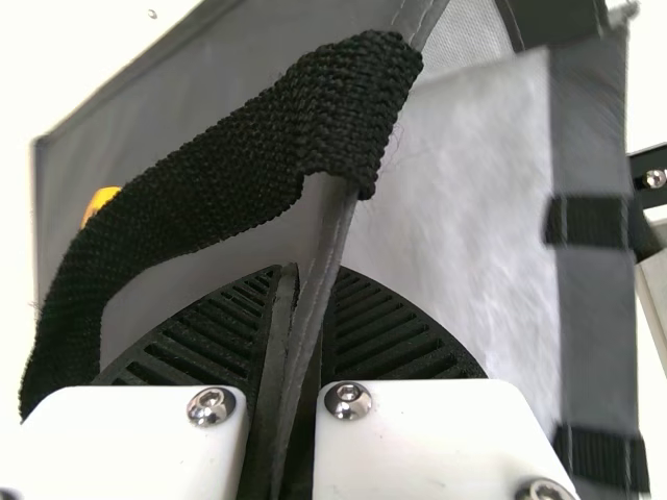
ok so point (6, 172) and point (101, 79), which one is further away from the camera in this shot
Probably point (101, 79).
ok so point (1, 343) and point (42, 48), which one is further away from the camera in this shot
Probably point (42, 48).
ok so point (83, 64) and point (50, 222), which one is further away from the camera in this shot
Probably point (83, 64).
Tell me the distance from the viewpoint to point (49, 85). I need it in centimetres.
It's roughly 46.8 cm from the lens.
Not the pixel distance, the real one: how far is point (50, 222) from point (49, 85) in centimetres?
approx 17.0 cm
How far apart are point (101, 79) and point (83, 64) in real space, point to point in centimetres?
I get 2.4 cm.
